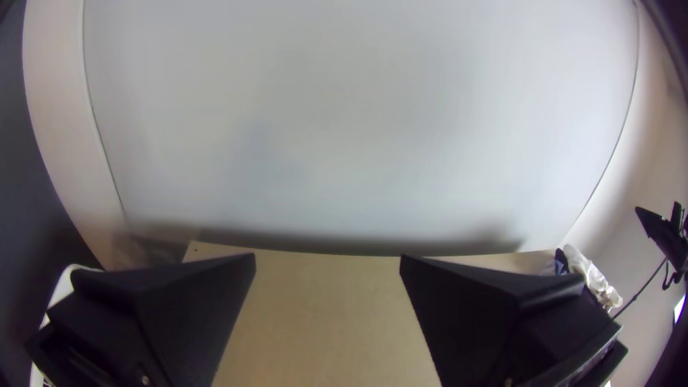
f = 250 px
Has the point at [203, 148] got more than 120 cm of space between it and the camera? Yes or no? no
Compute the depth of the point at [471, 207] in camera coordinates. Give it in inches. The point at [471, 207] is at a depth of 25 in.
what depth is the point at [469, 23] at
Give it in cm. Along the camera's viewing axis, the point at [469, 23] is 33 cm out.
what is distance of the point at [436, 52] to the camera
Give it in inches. The distance from the camera to the point at [436, 52] is 15 in.
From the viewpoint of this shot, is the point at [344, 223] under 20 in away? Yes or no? no
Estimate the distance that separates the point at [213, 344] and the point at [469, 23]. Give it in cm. A straight line from the point at [213, 344] to the point at [469, 23] would be 57 cm long.
